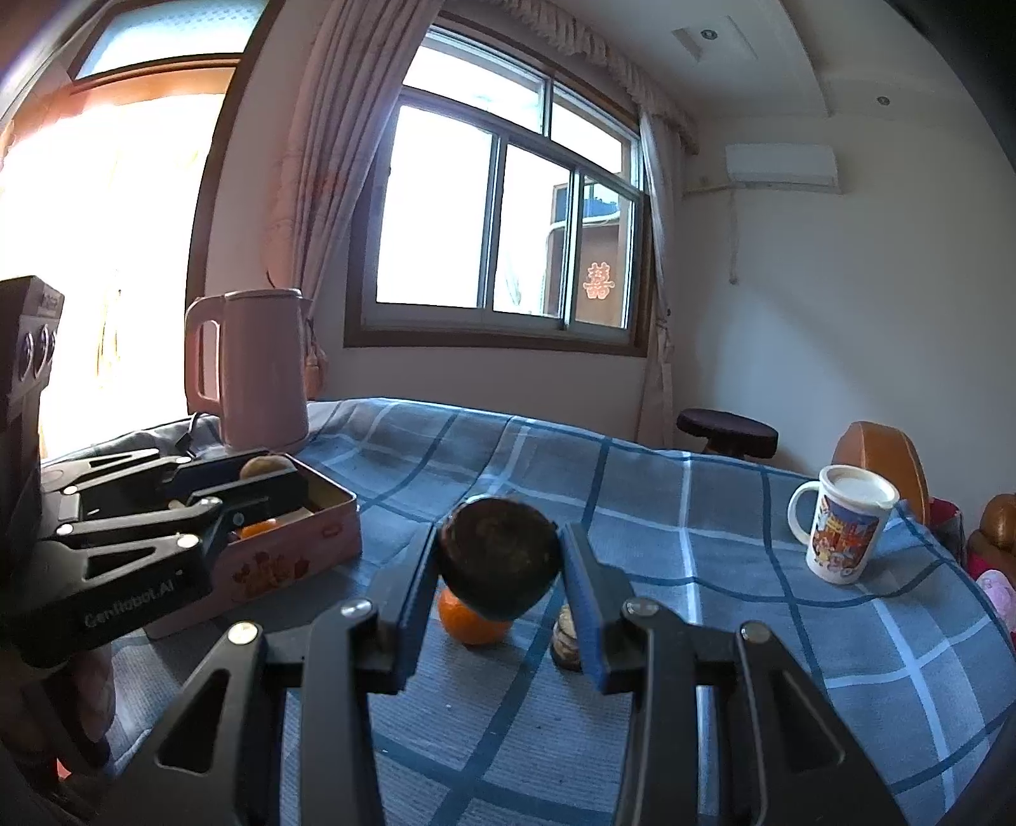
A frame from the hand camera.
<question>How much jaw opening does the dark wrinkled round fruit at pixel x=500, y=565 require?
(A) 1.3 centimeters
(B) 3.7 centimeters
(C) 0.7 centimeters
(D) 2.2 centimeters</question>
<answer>(B)</answer>
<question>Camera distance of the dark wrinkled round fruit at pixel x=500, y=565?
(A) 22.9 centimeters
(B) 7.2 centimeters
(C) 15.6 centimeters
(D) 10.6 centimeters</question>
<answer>(D)</answer>
